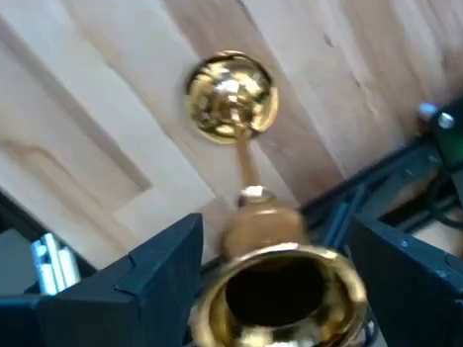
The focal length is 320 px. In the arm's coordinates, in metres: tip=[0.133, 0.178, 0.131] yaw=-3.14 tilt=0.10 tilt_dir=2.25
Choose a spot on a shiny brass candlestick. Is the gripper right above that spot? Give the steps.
Shiny brass candlestick: pixel (236, 121)
Where the gripper would land: (281, 224)
Offset right in the picture ~ -0.012 m
Offset up in the picture ~ -0.003 m
Picture right, in the arm's axes = (cos(yaw), sin(yaw)) = (cos(-3.14), sin(-3.14)) = (-1.000, -0.002)
Picture up, in the arm's axes = (-sin(yaw), cos(yaw)) = (0.002, -1.000)
Move = offset right * picture right + offset up * picture up = -0.012 * (-1.000, -0.002) + (-0.003) * (0.002, -1.000) = (0.012, 0.003) m
Target = tip + move = (0.133, 0.178) + (0.012, 0.003) = (0.145, 0.181) m
Distance to move = sqrt(0.012**2 + 0.003**2) = 0.012 m
Lined up (within 0.02 m)? 0.012 < 0.02, so yes
